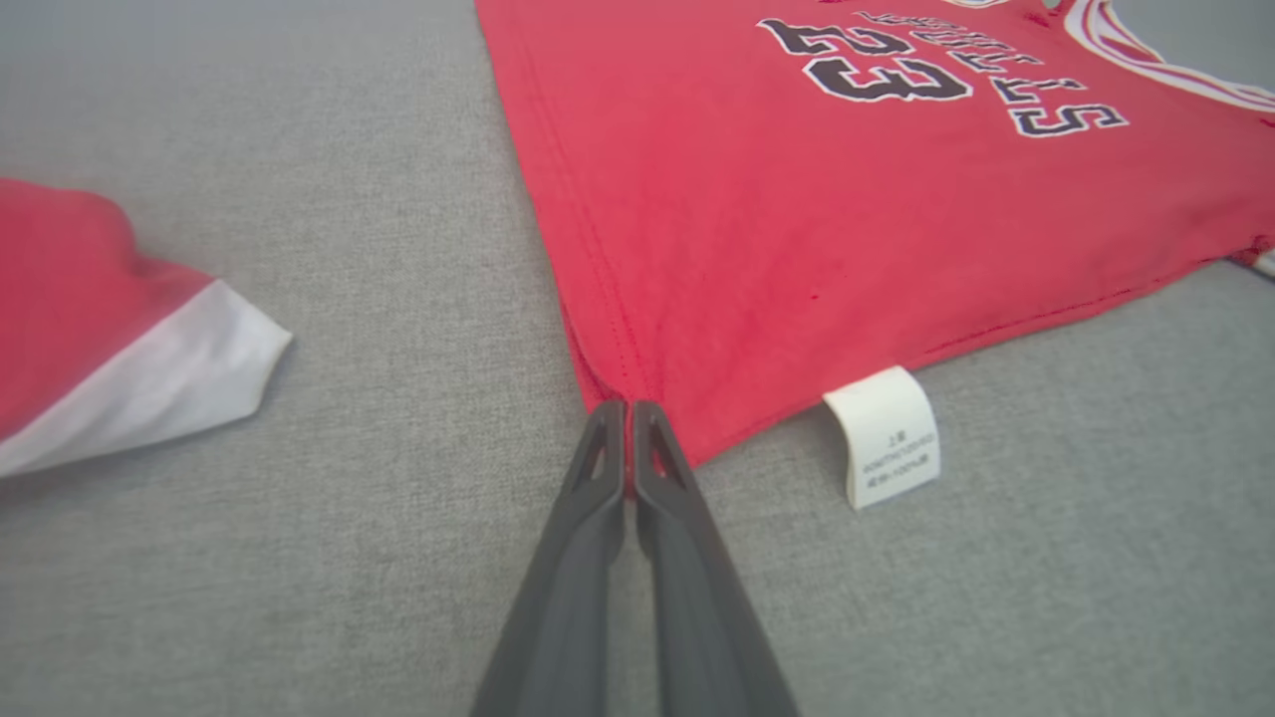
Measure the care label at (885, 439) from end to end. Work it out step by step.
Actual span ≈ 2.9 cm
Opposite edges: (867, 378), (901, 492)
Apparent span = √((901 − 867)² + (492 − 378)²) = 119 px
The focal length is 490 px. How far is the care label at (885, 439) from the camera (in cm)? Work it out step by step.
Depth = focal length × actual span / apparent span = 490 × 2.9 / 119 = 11.9 cm
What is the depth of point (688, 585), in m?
0.065
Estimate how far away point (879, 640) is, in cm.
10.5
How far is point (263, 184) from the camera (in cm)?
15.6
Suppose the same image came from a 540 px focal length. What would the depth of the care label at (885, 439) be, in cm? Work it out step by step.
Depth = focal length × actual span / apparent span = 540 × 2.9 / 119 = 13.2 cm
